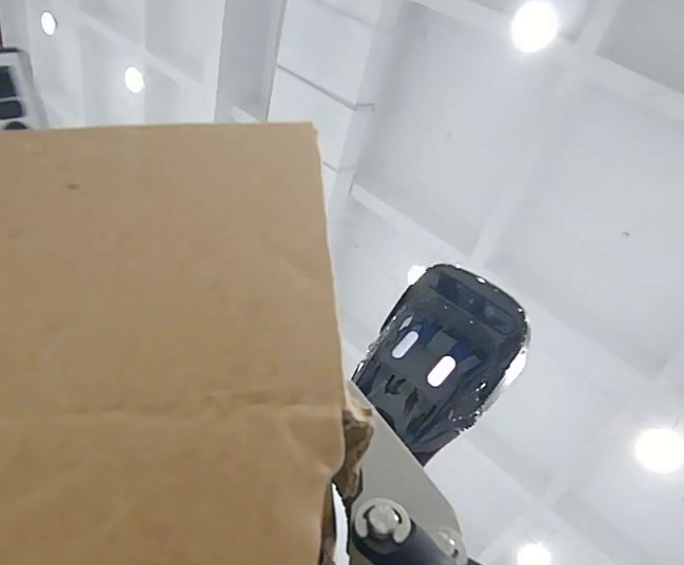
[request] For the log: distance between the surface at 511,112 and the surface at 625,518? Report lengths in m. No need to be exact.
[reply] approx. 4.65 m
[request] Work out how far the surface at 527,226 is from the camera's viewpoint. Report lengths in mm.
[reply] approx. 5861 mm
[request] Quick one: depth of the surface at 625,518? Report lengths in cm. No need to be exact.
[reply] approx. 530 cm
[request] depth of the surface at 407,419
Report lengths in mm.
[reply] approx. 548 mm
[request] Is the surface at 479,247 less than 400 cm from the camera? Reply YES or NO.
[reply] NO
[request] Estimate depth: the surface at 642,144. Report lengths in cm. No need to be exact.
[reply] approx. 517 cm
